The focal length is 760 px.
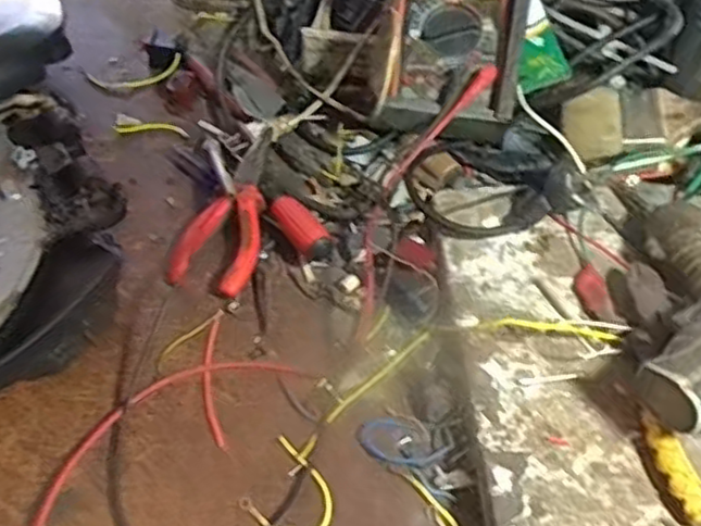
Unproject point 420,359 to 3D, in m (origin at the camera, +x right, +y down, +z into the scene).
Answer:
(0.043, 0.060, 0.477)

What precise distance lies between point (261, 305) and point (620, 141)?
0.29 m

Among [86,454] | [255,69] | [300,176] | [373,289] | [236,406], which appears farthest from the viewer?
[255,69]

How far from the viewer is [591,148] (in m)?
0.58

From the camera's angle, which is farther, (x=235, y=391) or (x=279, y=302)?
(x=279, y=302)

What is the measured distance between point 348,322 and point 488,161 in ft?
0.63

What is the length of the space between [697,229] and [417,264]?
0.17m

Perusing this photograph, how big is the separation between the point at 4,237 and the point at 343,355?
0.22 metres

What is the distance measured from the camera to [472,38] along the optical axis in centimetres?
59.1

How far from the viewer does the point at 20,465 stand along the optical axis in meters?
0.42

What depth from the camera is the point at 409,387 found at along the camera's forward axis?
46.8 centimetres

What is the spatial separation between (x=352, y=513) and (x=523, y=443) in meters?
0.10

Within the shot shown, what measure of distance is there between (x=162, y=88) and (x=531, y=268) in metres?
0.35

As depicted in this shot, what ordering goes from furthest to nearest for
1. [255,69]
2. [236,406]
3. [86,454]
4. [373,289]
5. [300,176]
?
1. [255,69]
2. [300,176]
3. [373,289]
4. [236,406]
5. [86,454]

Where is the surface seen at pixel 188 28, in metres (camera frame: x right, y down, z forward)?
(-0.152, -0.220, 0.711)

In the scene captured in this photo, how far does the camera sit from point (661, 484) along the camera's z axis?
39.6cm

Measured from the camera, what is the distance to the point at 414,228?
1.807ft

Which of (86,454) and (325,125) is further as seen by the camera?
(325,125)

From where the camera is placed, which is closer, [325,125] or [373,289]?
[373,289]

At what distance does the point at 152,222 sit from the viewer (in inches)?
21.99

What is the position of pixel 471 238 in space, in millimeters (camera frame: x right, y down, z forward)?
(82, -17, 521)

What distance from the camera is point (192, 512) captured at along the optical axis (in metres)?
0.41

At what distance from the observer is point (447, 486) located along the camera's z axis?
0.43 metres
